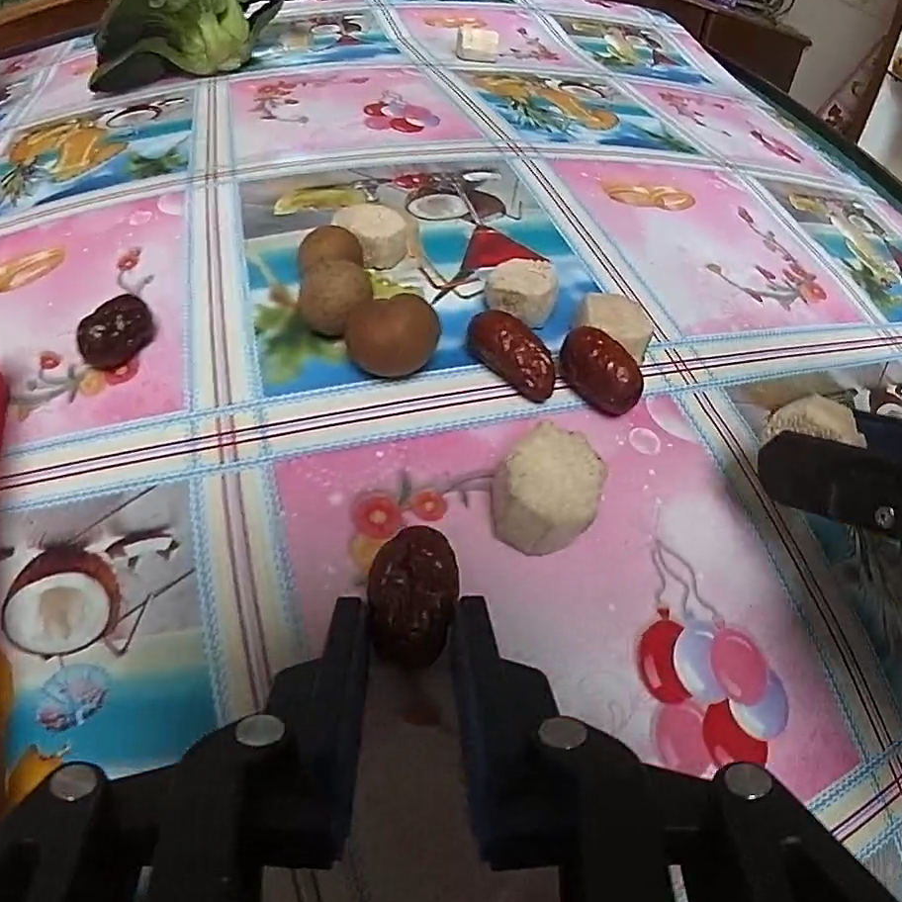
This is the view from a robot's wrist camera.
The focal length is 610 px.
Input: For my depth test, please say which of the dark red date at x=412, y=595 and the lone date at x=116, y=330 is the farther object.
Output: The lone date.
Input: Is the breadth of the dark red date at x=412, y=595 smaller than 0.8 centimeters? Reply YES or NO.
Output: NO.
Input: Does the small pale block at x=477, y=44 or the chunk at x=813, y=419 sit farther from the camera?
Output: The small pale block.
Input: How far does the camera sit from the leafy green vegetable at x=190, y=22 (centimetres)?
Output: Approx. 28.6 centimeters.
